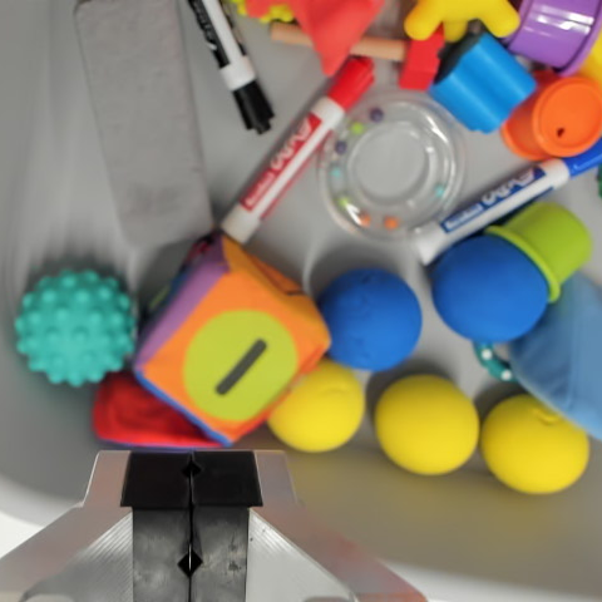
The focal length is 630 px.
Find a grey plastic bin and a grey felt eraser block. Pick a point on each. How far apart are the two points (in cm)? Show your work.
Grey plastic bin: pixel (1, 195), depth ≈ 34.2 cm
Grey felt eraser block: pixel (129, 38), depth ≈ 33.3 cm
Offset in the image plane ≈ 10.6 cm
Depth offset = 34.2 - 33.3 = 0.9 cm
Total distance = sqrt(offset in the image plane^2 + depth offset^2) = sqrt(10.6^2 + 0.9^2) = 10.6 cm
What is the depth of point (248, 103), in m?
0.359
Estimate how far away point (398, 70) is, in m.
0.367
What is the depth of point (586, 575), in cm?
36.3
